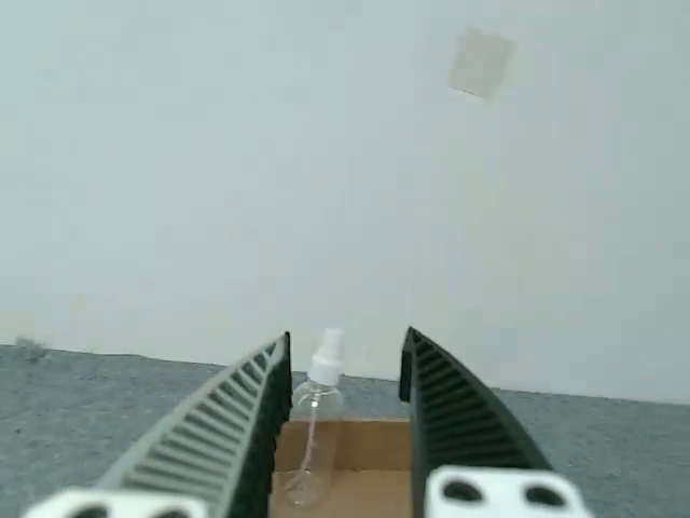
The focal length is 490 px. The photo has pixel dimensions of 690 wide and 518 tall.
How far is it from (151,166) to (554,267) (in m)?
0.440

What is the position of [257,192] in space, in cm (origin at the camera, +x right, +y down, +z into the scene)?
(-9.0, -7.3, 49.9)

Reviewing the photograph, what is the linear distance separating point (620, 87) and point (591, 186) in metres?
0.097

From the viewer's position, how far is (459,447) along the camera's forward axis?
84 millimetres

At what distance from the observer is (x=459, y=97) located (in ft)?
1.537

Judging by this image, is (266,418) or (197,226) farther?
(197,226)

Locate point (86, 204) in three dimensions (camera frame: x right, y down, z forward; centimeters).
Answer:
(-25.6, -5.9, 48.5)

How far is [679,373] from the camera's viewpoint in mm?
602

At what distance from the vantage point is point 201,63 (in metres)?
0.447

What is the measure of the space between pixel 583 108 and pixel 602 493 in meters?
0.348

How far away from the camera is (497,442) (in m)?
0.084

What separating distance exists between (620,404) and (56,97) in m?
0.631

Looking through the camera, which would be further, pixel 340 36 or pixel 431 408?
pixel 340 36

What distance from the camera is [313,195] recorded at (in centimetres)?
50.4

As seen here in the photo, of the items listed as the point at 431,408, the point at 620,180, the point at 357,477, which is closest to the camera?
the point at 431,408

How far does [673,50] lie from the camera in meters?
0.453

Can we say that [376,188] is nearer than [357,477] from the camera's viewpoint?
No

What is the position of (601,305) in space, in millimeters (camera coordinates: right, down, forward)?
(298, 49, 565)

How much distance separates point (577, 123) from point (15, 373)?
0.565 meters

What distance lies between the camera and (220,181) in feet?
1.613

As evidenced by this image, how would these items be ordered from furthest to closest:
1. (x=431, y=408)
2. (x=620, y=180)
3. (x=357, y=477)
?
(x=620, y=180) → (x=357, y=477) → (x=431, y=408)

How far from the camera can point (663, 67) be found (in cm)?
45.9

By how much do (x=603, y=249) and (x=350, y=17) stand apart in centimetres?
35.9
